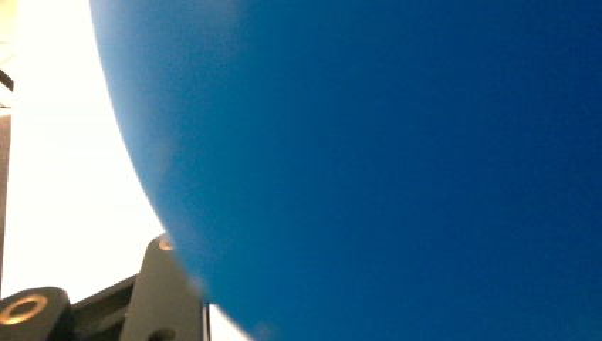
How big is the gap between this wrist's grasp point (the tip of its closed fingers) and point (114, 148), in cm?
16.1

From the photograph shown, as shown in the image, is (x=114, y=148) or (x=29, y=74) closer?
(x=114, y=148)

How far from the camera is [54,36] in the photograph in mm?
277

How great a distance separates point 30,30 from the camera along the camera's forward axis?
0.28m

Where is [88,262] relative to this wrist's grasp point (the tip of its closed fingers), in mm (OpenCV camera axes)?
(-118, 41, 46)

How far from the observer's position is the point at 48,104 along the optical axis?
0.740ft

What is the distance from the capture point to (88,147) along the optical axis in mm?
203

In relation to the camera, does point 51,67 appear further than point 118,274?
Yes

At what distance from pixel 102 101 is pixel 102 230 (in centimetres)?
11.0

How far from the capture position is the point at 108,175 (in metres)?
0.19

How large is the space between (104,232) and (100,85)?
131mm

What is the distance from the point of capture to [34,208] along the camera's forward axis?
17.6 centimetres

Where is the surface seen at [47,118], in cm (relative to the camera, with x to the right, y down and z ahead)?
(-18.0, -3.7, 21.7)

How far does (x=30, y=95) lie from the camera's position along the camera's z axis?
0.757 feet

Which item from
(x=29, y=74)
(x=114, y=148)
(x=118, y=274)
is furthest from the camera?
(x=29, y=74)

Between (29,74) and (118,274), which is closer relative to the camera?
(118,274)

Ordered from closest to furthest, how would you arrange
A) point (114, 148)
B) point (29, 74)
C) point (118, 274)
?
point (118, 274) < point (114, 148) < point (29, 74)

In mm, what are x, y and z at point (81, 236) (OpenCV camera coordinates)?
(-119, 36, 166)

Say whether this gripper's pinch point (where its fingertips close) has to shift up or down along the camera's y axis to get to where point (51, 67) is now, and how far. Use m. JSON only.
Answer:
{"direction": "up", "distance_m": 0.091}

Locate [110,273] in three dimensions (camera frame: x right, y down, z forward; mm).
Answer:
(-96, 52, 155)

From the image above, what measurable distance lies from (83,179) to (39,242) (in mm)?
41

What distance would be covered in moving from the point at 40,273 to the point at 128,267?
0.141 feet

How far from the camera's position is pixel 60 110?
223 millimetres

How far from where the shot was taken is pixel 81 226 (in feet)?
0.56

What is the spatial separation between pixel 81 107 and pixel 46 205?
3.25 inches

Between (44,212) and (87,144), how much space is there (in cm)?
5.1
